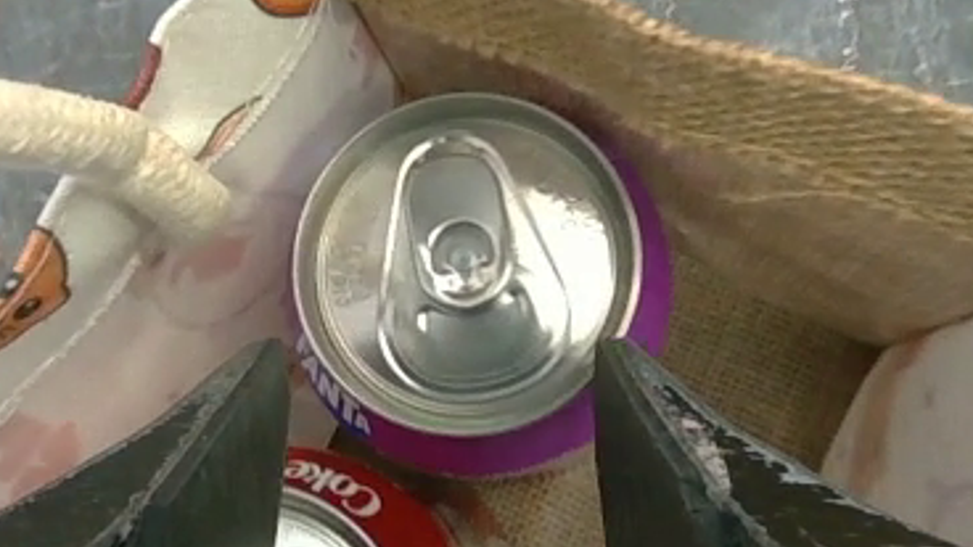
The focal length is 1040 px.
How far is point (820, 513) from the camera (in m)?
0.085
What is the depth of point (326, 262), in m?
0.161
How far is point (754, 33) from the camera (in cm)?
28.0
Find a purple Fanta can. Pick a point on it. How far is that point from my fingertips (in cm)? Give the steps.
Where the fingertips would meet: at (435, 361), depth ≈ 14.9 cm
Purple Fanta can: at (474, 241), depth ≈ 15.4 cm
Forward = object depth - fingertip depth = 15.4 - 14.9 = 0.5 cm
Right of the fingertips ≈ 0.6 cm
Down from the fingertips ≈ -1.7 cm
Total distance = √(forward² + right² + down²) = √(0.5² + 0.6² + (-1.7)²) = 1.9 cm
